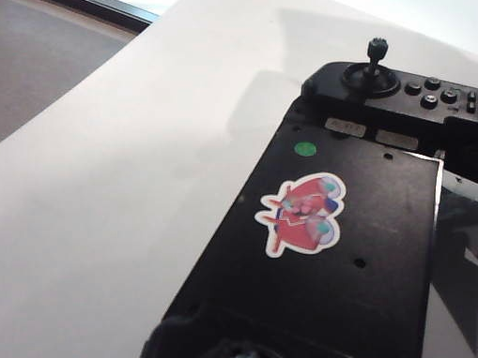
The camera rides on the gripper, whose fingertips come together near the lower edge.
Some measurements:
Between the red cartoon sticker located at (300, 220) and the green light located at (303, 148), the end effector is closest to the red cartoon sticker.
